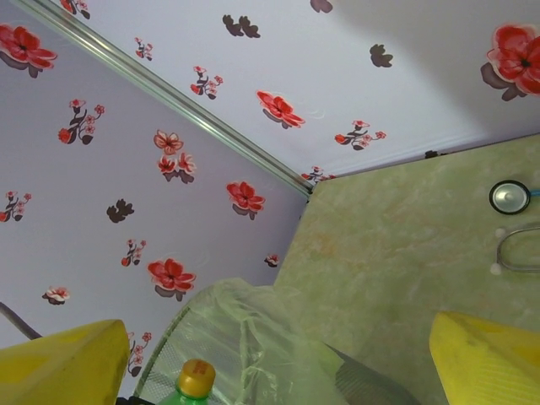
Operator: What horizontal-and-vertical displacement aligns the gripper with the crinkled liner at pixel column 245, row 334? Give it in cm. Reply in plain English.
Robot: 2.3 cm to the left and 13.1 cm down, roughly.
Operator: How far away along the pointing direction is the crinkled liner at pixel column 245, row 334 from the gripper fingertips? Give it in cm. Reply in plain English.
Robot: Still 12.3 cm.
